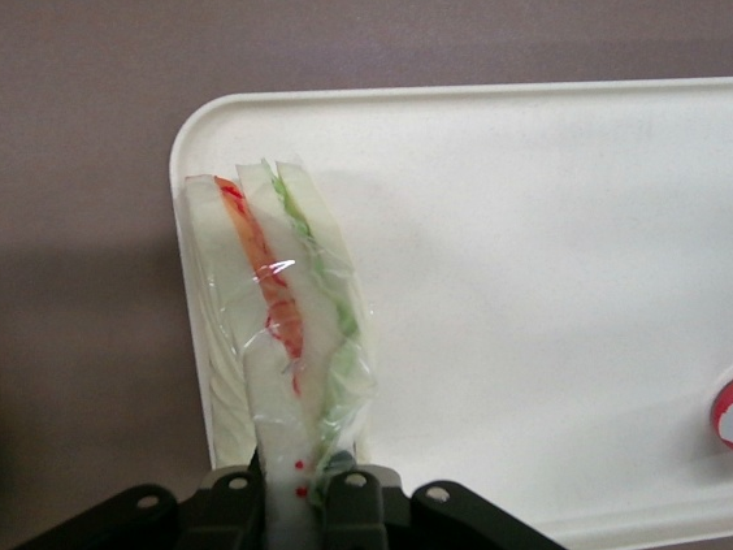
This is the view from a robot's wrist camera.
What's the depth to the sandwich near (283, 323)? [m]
0.138

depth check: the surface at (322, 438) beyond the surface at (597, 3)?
No

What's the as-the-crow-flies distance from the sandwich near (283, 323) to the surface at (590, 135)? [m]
0.194

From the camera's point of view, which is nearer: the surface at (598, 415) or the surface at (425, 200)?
surface at (425, 200)

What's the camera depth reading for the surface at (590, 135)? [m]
0.251

